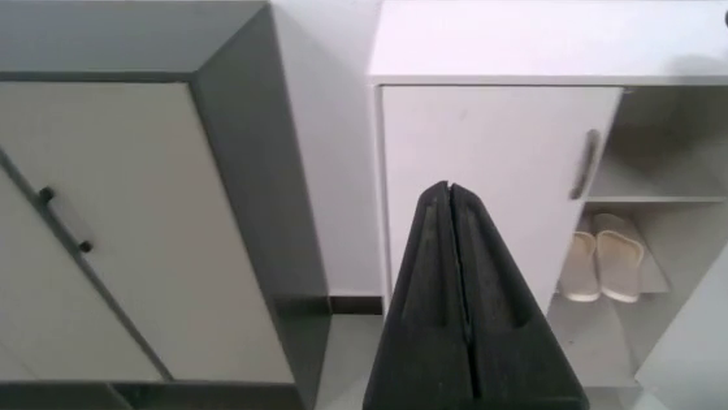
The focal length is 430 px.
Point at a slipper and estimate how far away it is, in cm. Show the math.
Position in the image: (619, 254)
Endpoints: (597, 260), (642, 255)
Size in the image = sqrt((642 - 597)^2 + (260 - 255)^2) = 45 px
Physical size ≈ 8.1 cm
Depth = focal length * physical size / size in the image = 430 * 8.1 / 45 = 77.4 cm
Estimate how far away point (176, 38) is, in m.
0.498
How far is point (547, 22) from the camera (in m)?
0.543
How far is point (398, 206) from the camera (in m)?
0.519
